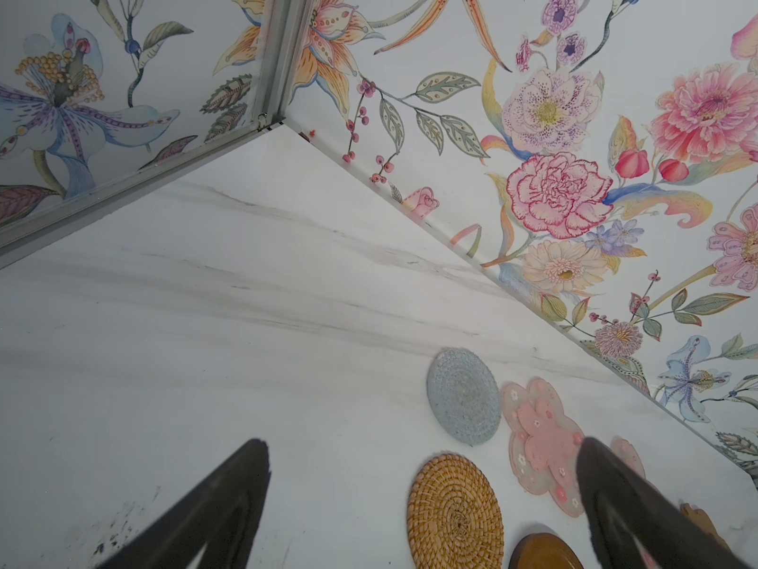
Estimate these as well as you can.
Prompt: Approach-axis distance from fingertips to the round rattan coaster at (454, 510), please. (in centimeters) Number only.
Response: 11.5

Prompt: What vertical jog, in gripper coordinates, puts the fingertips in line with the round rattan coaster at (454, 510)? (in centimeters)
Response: down by 23.1

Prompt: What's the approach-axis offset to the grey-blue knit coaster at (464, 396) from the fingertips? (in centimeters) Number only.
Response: 21.7

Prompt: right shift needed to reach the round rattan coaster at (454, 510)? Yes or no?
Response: yes

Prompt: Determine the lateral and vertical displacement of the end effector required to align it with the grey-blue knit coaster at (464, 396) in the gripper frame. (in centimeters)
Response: right by 5.2, down by 19.9

